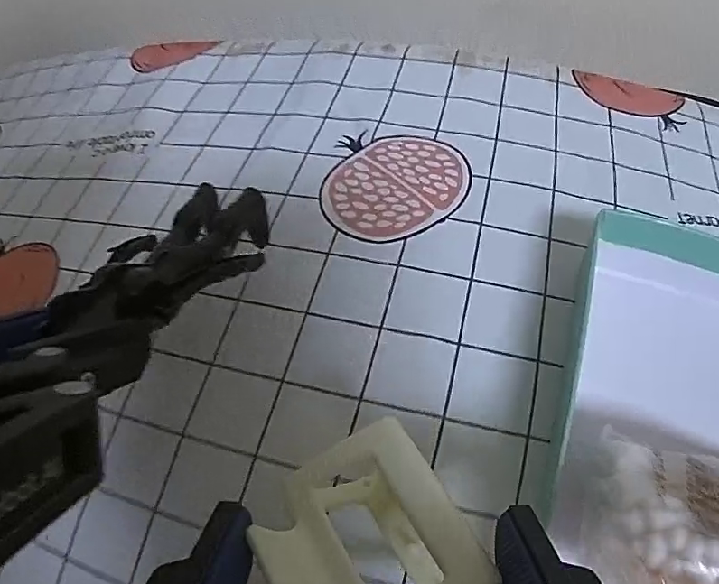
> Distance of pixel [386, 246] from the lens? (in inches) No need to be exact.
9 in
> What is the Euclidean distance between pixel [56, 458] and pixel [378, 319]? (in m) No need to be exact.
0.14 m
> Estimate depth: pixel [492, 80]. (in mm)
285 mm
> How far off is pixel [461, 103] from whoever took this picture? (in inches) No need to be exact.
11 in
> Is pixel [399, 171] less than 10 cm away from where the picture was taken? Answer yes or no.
No
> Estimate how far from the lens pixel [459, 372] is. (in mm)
190 mm
